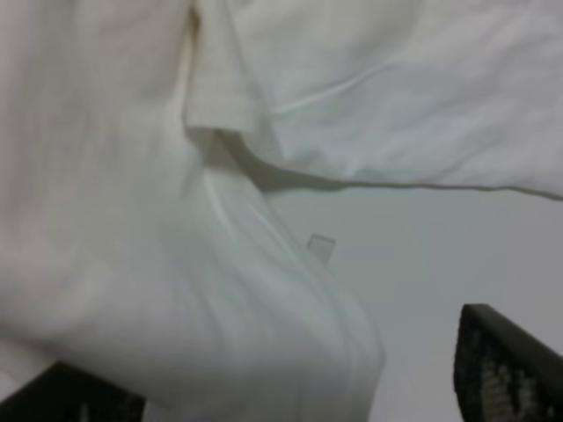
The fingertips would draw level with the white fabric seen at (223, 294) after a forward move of 2 cm.
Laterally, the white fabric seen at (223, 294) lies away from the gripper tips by 2 cm to the left.
